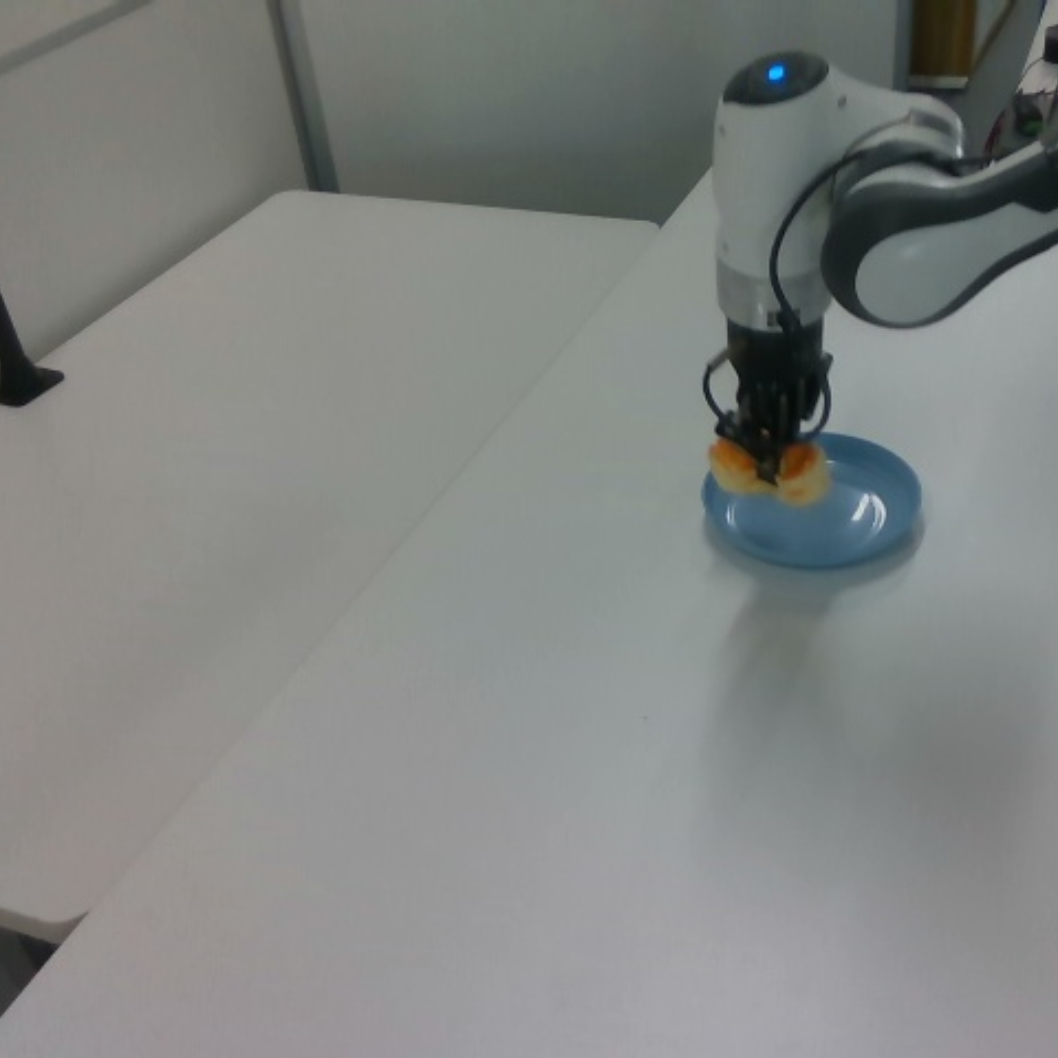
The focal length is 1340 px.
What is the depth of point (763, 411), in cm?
106.0
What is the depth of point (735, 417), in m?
1.049
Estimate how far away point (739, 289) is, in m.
0.971
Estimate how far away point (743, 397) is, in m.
1.050
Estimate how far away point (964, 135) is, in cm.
91.2
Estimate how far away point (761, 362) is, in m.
1.017
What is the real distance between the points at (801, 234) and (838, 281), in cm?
8.2
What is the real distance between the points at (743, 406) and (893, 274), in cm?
23.3
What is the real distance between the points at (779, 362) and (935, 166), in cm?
20.8
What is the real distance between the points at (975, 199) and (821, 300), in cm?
18.3
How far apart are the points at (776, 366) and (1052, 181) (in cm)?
27.0
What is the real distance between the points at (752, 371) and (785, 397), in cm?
4.7
